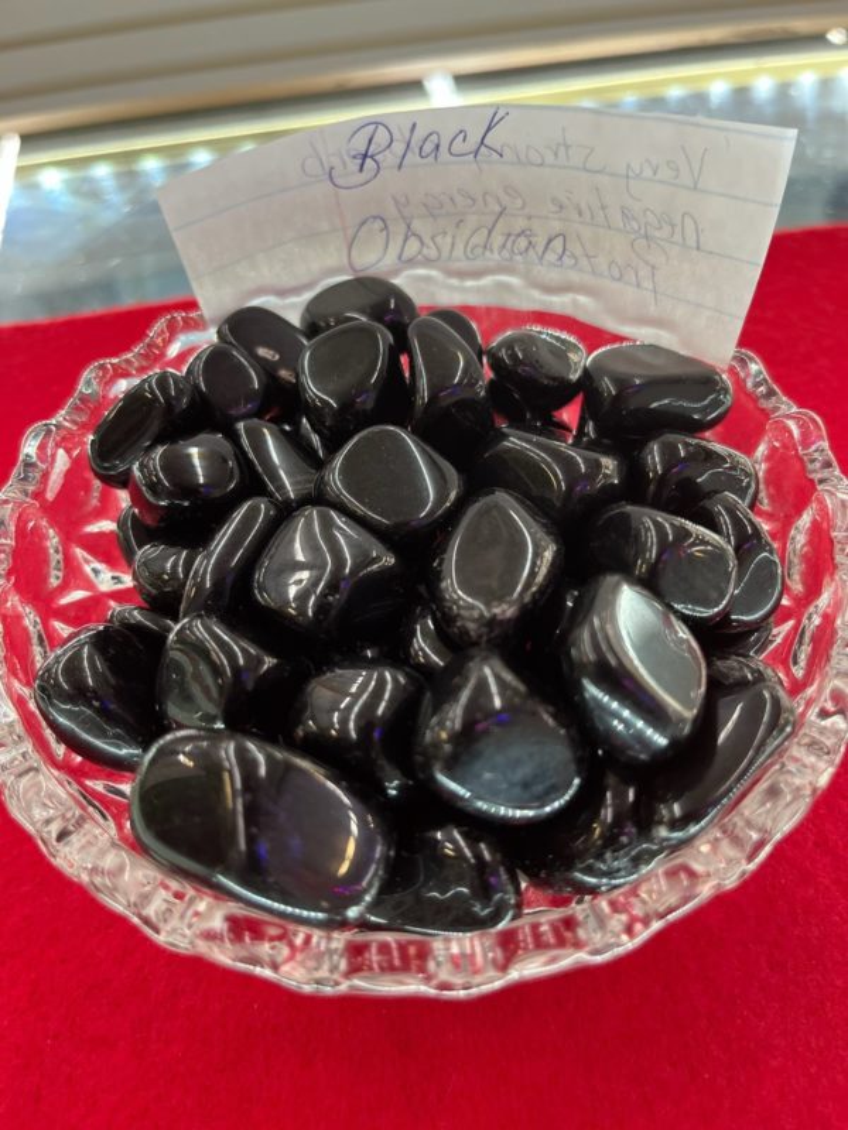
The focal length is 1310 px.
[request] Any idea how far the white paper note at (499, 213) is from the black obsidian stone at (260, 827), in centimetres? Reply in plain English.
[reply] Measured point to point, the white paper note at (499, 213) and the black obsidian stone at (260, 827) are 12.2 cm apart.
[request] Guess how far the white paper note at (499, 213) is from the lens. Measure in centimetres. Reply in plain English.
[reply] From the viewpoint of this photo, the white paper note at (499, 213) is 23.0 cm away.
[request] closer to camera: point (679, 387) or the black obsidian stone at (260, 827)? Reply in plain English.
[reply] In the depth comparison of point (679, 387) and the black obsidian stone at (260, 827), the closer one is the black obsidian stone at (260, 827).
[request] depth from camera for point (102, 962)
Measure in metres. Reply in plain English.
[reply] From the lens, point (102, 962) is about 0.199 m away.
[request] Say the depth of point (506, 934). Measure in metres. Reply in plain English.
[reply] In this image, the depth of point (506, 934) is roughly 0.159 m.
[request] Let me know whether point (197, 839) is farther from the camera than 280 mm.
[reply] nope
